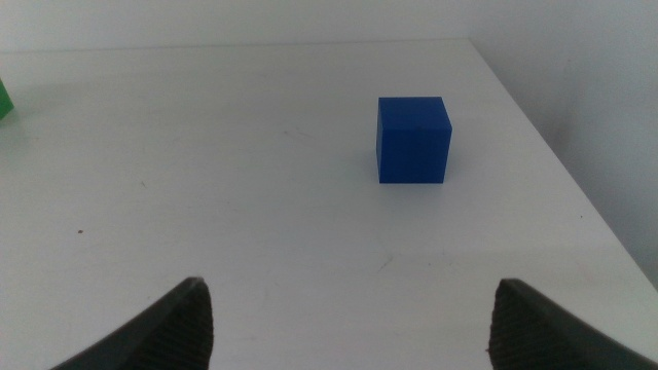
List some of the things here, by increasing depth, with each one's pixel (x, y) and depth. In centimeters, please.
- blue cube: [414, 134]; 34.3 cm
- green block: [6, 105]; 46.5 cm

